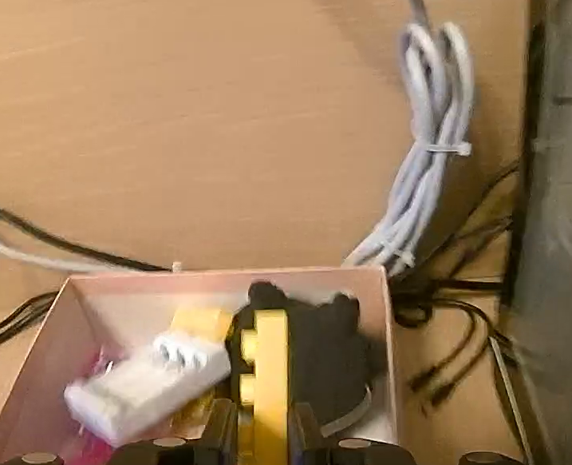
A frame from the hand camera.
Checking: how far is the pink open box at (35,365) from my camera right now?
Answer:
30.0 centimetres
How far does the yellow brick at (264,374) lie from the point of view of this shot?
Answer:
12.9 centimetres
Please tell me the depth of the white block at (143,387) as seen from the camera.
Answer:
27.4 centimetres
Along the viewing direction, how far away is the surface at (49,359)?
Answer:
31.1 centimetres
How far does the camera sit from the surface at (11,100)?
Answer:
31.9 centimetres
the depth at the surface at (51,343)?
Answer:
31.8 centimetres
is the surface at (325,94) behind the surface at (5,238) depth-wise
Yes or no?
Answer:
no
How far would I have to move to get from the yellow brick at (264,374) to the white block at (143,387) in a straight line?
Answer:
16.4 centimetres
